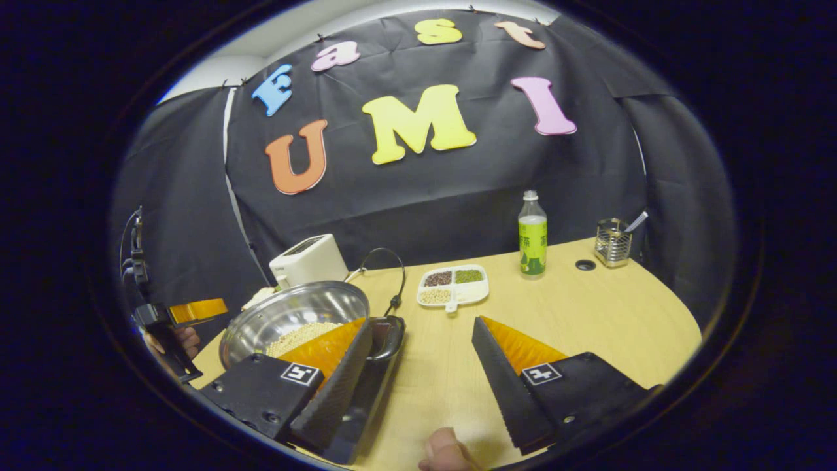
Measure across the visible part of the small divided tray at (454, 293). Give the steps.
Physical size ≈ 16.2 cm
Opposite edges: (417, 293), (488, 284)
Size in the image = √((488 − 417)² + (293 − 284)²) = 72 px
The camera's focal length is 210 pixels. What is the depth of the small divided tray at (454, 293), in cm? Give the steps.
Distance from the camera = focal length × physical size / size in the image = 210 × 16.2 / 72 = 47.2 cm
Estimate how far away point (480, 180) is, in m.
0.652
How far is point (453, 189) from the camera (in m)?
0.674
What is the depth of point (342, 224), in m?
0.737
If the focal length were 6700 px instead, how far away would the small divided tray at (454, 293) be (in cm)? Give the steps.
Distance from the camera = focal length × physical size / size in the image = 6700 × 16.2 / 72 = 1507.5 cm
